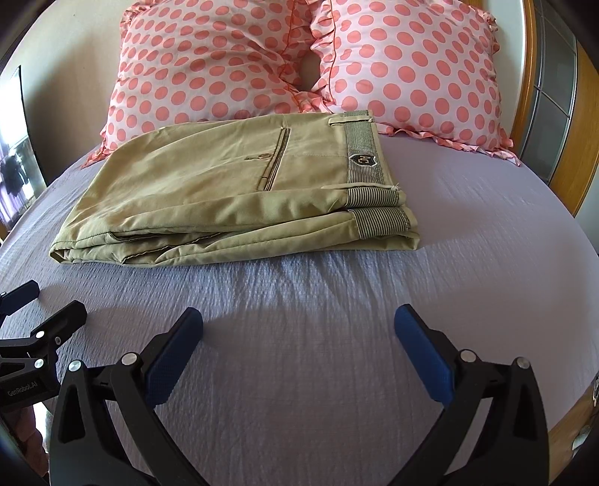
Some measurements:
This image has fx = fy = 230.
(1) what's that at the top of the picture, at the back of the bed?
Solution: it's a pair of pale pillows with coral-pink polka dots and ruffled edges.
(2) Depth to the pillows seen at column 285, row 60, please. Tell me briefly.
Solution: Roughly 36.7 cm.
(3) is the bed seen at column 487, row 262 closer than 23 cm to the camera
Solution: yes
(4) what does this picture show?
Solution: it shows a folded khaki garment lying on a greyish-lavender bed sheet in front of two polka dot pillows, with a black gripper with blue pads in the foreground.
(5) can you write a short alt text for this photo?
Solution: a robot gripper reaching toward a folded khaki garment on a bed with polka dot pillows.
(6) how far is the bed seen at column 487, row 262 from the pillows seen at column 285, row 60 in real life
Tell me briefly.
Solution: Best guess: 49.0 cm.
